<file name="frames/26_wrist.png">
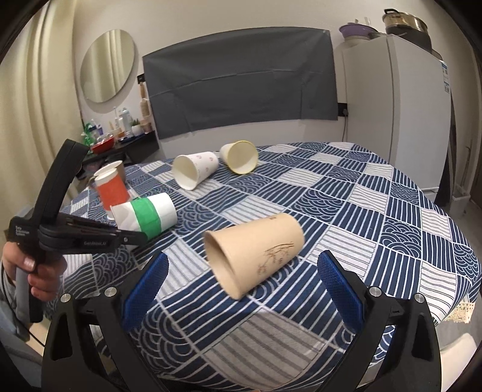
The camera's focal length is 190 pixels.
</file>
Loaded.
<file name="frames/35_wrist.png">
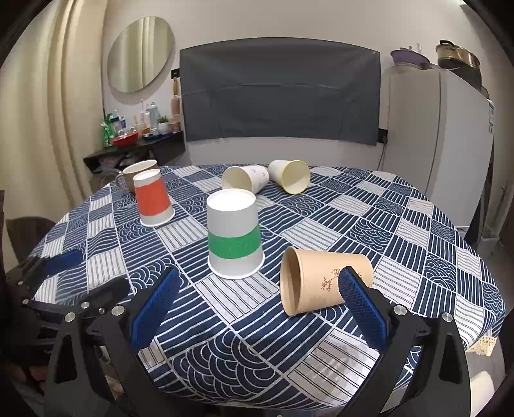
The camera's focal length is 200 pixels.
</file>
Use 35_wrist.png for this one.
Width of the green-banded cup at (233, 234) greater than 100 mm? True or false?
False.

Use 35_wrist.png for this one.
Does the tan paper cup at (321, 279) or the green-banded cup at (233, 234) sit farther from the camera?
green-banded cup

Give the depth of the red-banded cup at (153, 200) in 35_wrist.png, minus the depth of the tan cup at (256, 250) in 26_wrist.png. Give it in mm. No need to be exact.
162

